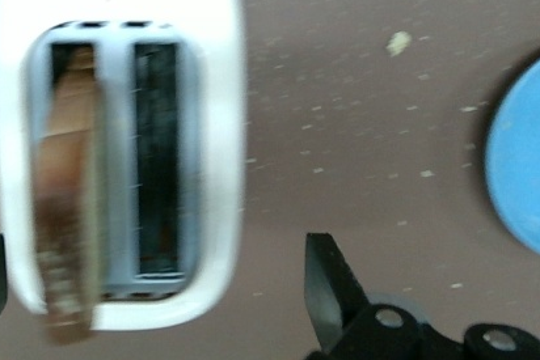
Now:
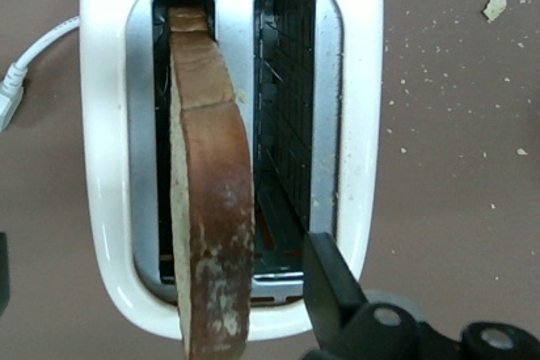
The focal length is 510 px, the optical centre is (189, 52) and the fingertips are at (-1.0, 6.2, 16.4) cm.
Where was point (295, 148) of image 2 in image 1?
[168, 169]
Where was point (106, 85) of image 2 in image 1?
[10, 113]
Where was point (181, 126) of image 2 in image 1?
[41, 149]
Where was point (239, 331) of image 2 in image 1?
[78, 310]
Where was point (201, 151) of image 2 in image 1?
[48, 168]
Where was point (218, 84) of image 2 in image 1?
[79, 116]
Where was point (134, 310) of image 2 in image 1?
[33, 300]
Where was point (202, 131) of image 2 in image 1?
[52, 153]
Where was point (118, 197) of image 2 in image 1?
[21, 204]
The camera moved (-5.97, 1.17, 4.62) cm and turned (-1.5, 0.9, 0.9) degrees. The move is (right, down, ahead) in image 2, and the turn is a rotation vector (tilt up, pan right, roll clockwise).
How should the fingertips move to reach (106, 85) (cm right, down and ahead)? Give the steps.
Match in image 1: (10, 113)
Lens distortion: small
Corrected for the turn = (10, 113) rotated by (1.5, -0.9, -0.9) degrees = (2, 103)
Disparity in x = 2 − 106 = -104 px
Pixels from centre = 2 − 189 = -187 px
Depth = (focal length × move right − pixels from centre × move ahead) ÷ disparity = (510 × (-5.97) − (-187) × 4.62) ÷ (-104) = (-3044.7 − (-863.94)) ÷ (-104) = -2180.76 ÷ (-104) = 21.0 cm
Right of the camera = (x − centre x) × depth ÷ focal length = (106 − 189) × 21.0 ÷ 510 = -3.4 cm
Down from the camera = (y − centre y) × depth ÷ focal length = (85 − 52) × 21.0 ÷ 510 = 1.4 cm
Offset = (right, down, depth) − fingertips = (-3.4, 1.4, 21.0) − (-1.0, 6.2, 16.4) = (-2.4, -4.8, 4.6) cm
Between the fingers? no
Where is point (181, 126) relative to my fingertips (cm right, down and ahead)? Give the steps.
Match in image 1: (41, 149)
Lens distortion: small
Corrected for the turn = (41, 149) rotated by (1.5, -0.9, -0.9) degrees = (34, 138)
Disparity in x = 34 − 181 = -147 px
Pixels from centre = 34 − 189 = -155 px
Depth = (focal length × move right − pixels from centre × move ahead) ÷ disparity = (510 × (-5.97) − (-155) × 4.62) ÷ (-147) = (-3044.7 − (-716.1)) ÷ (-147) = -2328.6 ÷ (-147) = 15.8 cm
Right of the camera = (x − centre x) × depth ÷ focal length = (181 − 189) × 15.8 ÷ 510 = -0.2 cm
Down from the camera = (y − centre y) × depth ÷ focal length = (126 − 52) × 15.8 ÷ 510 = 2.3 cm
Offset = (right, down, depth) − fingertips = (-0.2, 2.3, 15.8) − (-1.0, 6.2, 16.4) = (0.8, -3.9, -0.6) cm
Between the fingers? no
